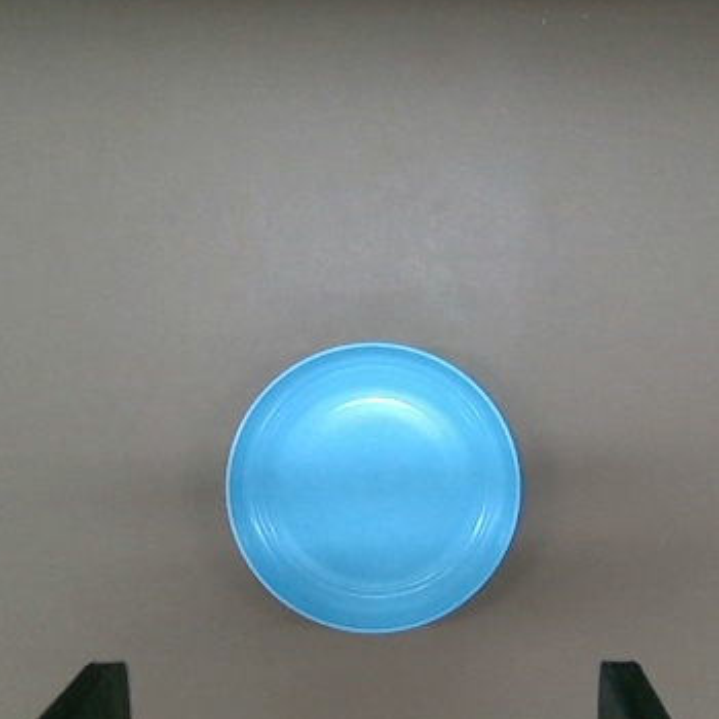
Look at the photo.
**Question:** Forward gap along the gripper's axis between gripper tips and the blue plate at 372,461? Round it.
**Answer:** 39cm more.

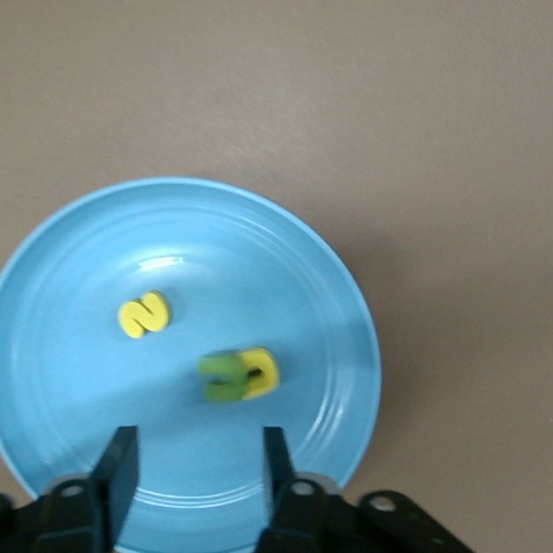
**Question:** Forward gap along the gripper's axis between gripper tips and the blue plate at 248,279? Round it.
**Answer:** 7cm more.

